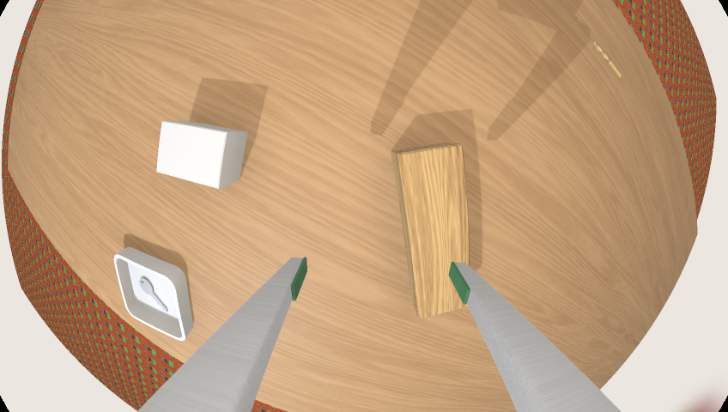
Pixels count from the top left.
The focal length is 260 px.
- the block at (433, 221) distance to camera: 0.179 meters.
- distance from camera to the tray at (161, 289): 0.222 meters.
- sensor-to-surface at (575, 171) distance: 0.208 meters.
- depth difference (the surface at (487, 172) farther than the surface at (466, 201)): 0.029 meters.
- d_depth(the surface at (137, 329), the surface at (397, 98)): 0.058 meters.
- viewer distance to the surface at (646, 166): 0.210 meters.
- the surface at (384, 96) depth estimate: 0.186 meters.
